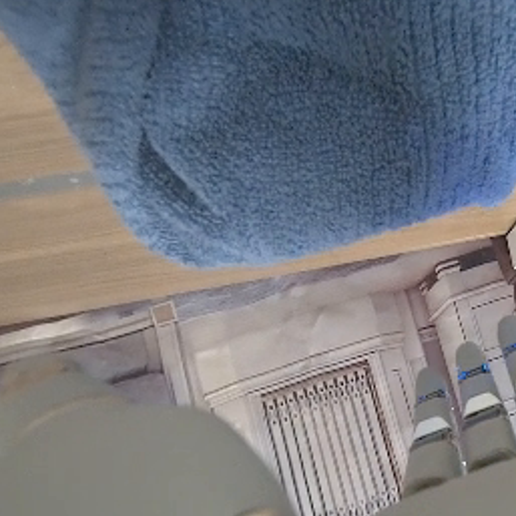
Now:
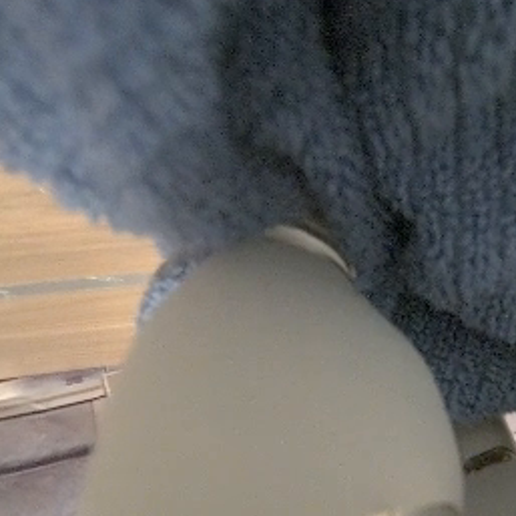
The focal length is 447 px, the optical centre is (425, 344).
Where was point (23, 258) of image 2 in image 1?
hidden
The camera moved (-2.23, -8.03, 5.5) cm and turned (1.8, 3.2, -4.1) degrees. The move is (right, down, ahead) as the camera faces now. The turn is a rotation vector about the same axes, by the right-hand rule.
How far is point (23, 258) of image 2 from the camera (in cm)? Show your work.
Same point in image 1: hidden, so can't triangulate
Depth ~ 19.1 cm
